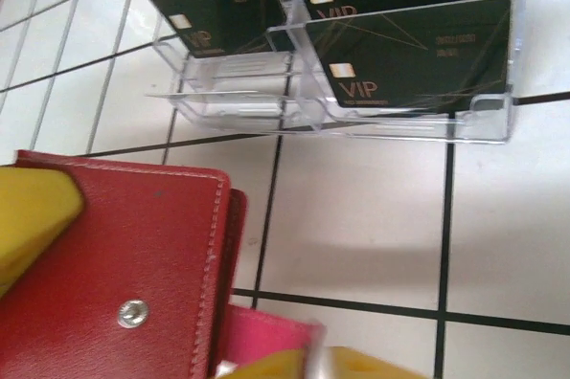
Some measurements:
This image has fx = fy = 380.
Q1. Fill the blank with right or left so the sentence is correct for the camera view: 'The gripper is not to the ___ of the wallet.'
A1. Left.

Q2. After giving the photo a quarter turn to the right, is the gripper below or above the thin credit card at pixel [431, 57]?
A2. Above.

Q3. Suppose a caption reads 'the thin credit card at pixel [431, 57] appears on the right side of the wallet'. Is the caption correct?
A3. Yes.

